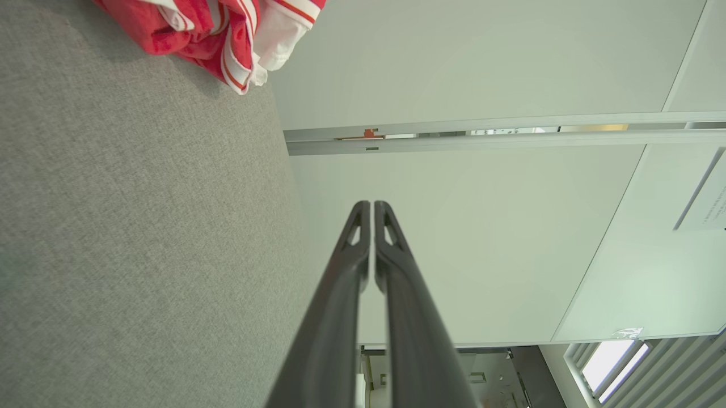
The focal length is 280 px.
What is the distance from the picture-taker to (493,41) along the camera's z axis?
0.609 m

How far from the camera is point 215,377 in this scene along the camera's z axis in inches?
8.89

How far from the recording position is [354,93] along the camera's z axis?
68.4 centimetres

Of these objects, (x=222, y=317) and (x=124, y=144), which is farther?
(x=222, y=317)

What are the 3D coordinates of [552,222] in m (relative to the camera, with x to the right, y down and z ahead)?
(0.630, 0.096, 0.908)

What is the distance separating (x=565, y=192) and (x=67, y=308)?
1.050 meters

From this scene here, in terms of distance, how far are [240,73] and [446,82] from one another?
1.852ft

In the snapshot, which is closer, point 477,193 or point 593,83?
point 593,83

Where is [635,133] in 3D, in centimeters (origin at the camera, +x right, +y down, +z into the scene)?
(72.0, -16.1, 70.3)

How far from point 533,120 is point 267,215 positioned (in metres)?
0.692

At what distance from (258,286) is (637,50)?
90.9 centimetres

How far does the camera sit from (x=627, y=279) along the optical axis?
107.9 cm

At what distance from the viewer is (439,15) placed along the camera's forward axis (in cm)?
58.9

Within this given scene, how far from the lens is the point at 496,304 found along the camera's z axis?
114.3cm

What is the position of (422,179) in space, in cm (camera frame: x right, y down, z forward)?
(17.4, -4.2, 80.8)

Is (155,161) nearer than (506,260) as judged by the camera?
Yes

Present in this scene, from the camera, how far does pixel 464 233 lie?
92.2 cm

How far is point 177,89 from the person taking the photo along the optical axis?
0.645ft

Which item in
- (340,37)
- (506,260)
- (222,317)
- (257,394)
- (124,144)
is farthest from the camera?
(506,260)

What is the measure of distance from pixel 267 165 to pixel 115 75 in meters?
0.194

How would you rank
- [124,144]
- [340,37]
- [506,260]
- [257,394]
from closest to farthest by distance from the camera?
[124,144] → [257,394] → [340,37] → [506,260]

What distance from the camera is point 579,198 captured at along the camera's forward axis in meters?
0.855

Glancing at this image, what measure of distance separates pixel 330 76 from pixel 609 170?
0.849 metres
